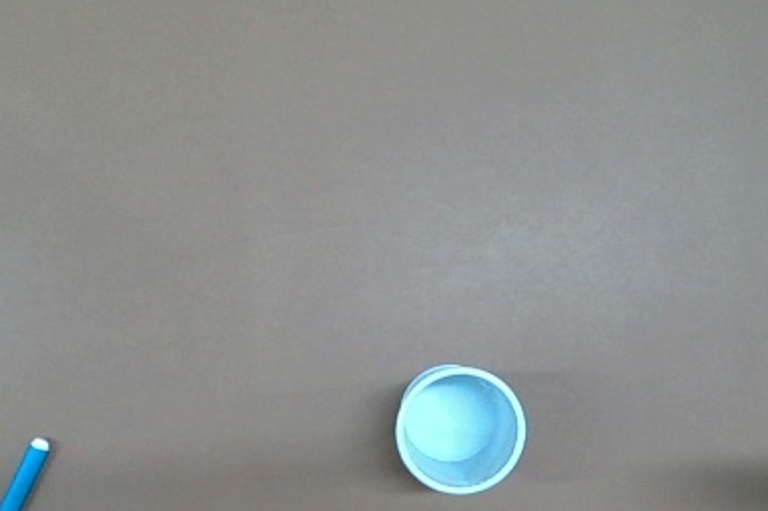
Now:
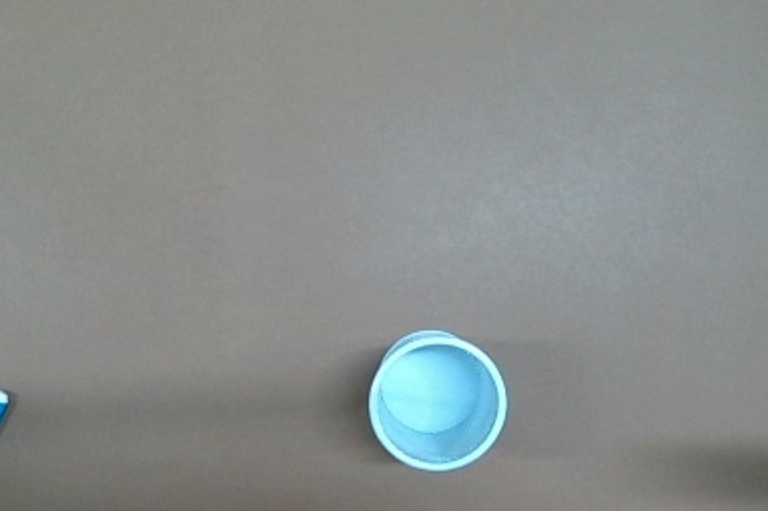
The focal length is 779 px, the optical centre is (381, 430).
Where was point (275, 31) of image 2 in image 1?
[293, 96]
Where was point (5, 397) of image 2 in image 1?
[46, 445]
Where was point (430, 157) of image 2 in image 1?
[440, 204]
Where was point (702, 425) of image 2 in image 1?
[711, 444]
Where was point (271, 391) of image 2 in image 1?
[299, 429]
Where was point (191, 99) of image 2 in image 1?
[217, 160]
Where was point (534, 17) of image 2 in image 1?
[531, 73]
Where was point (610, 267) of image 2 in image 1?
[615, 298]
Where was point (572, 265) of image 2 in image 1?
[579, 298]
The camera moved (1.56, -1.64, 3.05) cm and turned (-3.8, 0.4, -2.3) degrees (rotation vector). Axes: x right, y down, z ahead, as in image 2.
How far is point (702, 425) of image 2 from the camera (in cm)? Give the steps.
In image 1: (711, 444)
Lens distortion: small
Corrected for the turn = (711, 444) rotated by (3.8, -0.4, 2.3) degrees = (705, 405)
Parallax in y = 405 − 425 = -20 px
Pixels from centre = 405 − 430 = -25 px
Depth = (focal length × move down − pixels from centre × move ahead) / parallax = (779 × (-1.64) − (-25) × 3.05) / (-20) = (-1277.56 − (-76.25)) / (-20) = -1201.31 / (-20) = 60.1 cm
